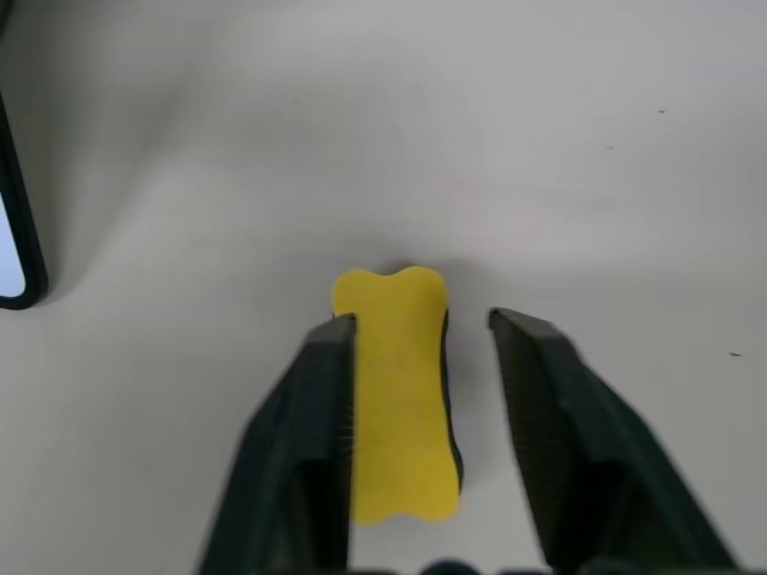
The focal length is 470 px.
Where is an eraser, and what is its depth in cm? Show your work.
Pixel: (398, 407)
Edge pixels: (388, 274), (406, 515)
Apparent size = sqrt((406 - 388)**2 + (515 - 274)**2) = 242 px
Physical size ~ 5.8 cm
Distance = focal length * physical size / apparent size = 470 * 5.8 / 242 = 11.3 cm
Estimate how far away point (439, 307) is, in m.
0.116
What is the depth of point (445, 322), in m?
0.118
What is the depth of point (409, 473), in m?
0.111
